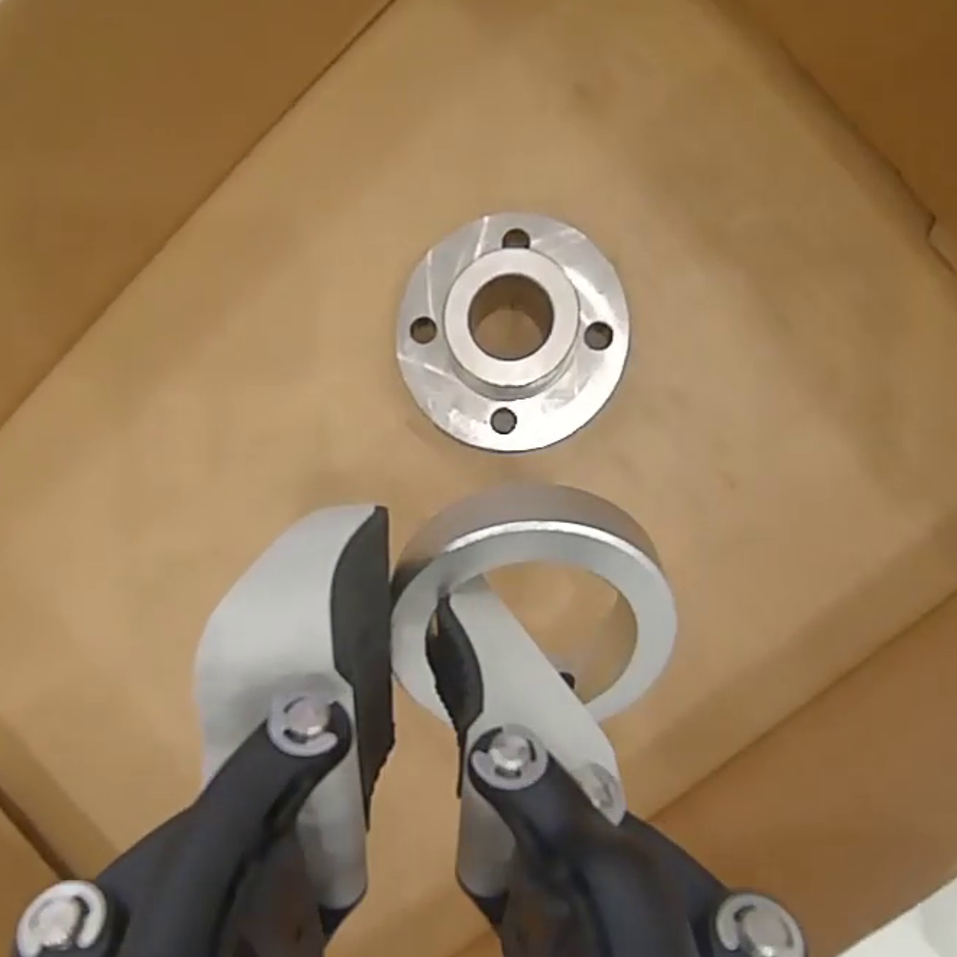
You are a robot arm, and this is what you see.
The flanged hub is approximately 5.6 cm in width.
